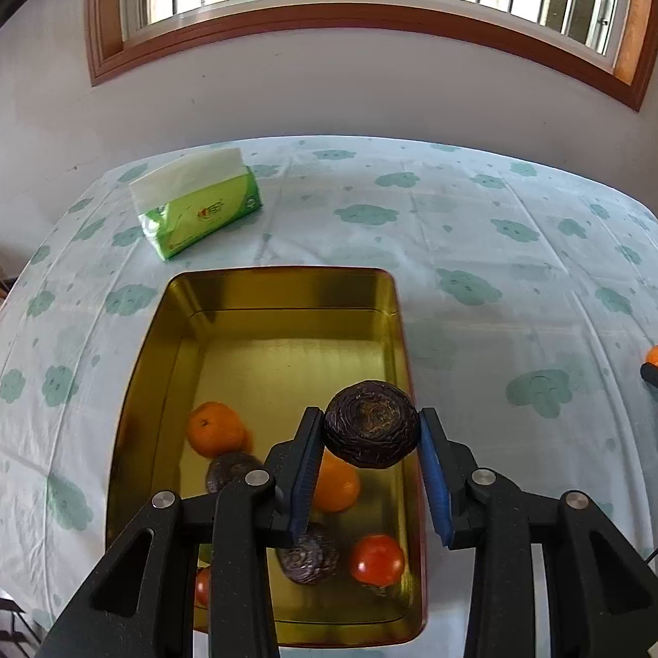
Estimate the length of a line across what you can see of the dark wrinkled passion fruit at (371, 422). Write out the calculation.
Real span ≈ 3.2 cm
Endpoints: (369, 468), (373, 380)
Span in the image = √((373 - 369)² + (468 - 380)²) = 88 px
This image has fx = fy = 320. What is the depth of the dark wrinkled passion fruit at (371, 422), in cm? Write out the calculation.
Distance = focal length · real span / span in the image = 320 · 3.2 / 88 = 11.6 cm
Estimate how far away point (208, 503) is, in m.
0.07
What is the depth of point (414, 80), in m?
0.57
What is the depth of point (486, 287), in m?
0.30
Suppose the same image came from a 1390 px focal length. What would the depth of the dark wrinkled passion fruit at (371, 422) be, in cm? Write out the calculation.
Distance = focal length · real span / span in the image = 1390 · 3.2 / 88 = 50.5 cm
